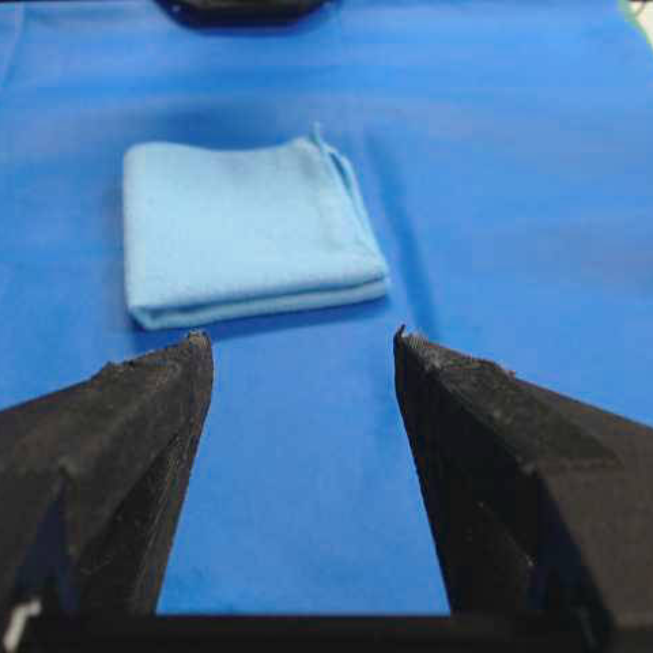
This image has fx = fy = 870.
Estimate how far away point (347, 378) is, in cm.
43.8
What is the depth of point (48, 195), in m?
0.56
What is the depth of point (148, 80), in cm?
65.8
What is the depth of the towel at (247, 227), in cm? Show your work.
Physical size ≈ 14.4 cm
Endpoints: (125, 239), (367, 216)
Size in the image = √((367 − 125)² + (239 − 216)²) = 243 px
Depth = focal length × physical size / size in the image = 870 × 14.4 / 243 = 51.6 cm
